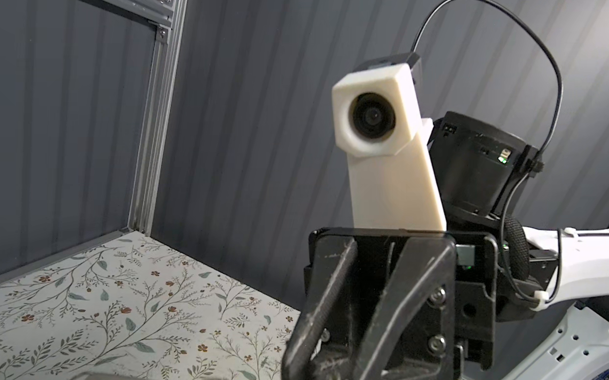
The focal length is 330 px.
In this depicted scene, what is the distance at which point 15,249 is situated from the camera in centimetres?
60.9

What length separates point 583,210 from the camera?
582mm

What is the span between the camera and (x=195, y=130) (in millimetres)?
792

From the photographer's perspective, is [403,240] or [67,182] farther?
[67,182]

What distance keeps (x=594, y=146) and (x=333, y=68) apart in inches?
19.61

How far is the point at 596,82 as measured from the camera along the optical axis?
21.60 inches

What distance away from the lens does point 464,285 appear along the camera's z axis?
0.529 ft

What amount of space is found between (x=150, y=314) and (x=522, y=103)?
75.6cm

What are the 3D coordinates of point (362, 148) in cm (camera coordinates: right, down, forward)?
(2.9, -1.8, 16.3)

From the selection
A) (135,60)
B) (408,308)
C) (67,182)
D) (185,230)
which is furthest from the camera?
(185,230)

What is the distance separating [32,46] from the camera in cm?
53.7

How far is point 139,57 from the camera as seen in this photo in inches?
28.39

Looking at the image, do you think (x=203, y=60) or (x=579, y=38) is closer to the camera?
(x=579, y=38)

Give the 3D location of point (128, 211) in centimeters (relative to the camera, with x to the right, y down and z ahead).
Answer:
(-42.8, 5.3, 84.6)

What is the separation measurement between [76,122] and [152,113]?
0.170m

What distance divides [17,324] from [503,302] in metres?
0.638

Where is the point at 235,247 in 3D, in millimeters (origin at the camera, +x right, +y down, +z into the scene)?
(-168, 137, 818)

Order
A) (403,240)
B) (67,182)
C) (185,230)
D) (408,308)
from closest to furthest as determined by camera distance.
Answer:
(408,308) < (403,240) < (67,182) < (185,230)

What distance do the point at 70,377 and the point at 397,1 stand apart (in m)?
0.759

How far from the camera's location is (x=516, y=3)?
567mm

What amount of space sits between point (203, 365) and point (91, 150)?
450 mm

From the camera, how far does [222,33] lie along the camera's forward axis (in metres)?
0.732

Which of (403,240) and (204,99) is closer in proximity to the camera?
(403,240)
